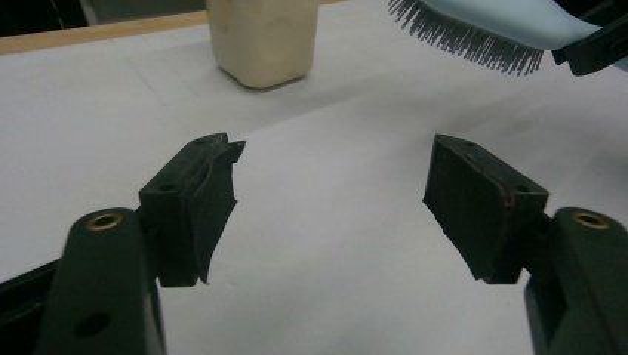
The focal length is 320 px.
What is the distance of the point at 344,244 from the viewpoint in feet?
0.630

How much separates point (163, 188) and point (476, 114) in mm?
317

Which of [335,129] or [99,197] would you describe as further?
[335,129]

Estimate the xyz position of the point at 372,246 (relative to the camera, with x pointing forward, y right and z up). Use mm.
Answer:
(194, 35, -41)

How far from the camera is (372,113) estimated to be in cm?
29.8

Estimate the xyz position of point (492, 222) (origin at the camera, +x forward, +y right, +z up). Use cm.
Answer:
(8.0, 4.4, -1.1)

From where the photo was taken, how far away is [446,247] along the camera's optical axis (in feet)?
0.650

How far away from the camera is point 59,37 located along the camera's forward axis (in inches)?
15.03

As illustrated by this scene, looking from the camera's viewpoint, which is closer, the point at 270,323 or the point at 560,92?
the point at 270,323

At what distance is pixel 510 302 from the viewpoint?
176 millimetres

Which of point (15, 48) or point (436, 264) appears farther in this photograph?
point (15, 48)

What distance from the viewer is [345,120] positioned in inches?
11.21

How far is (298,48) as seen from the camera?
292mm

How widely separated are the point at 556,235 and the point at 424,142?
0.698ft

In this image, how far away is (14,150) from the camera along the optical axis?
0.219 meters

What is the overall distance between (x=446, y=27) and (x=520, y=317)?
0.612 feet

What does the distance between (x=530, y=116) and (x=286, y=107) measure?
24.9cm
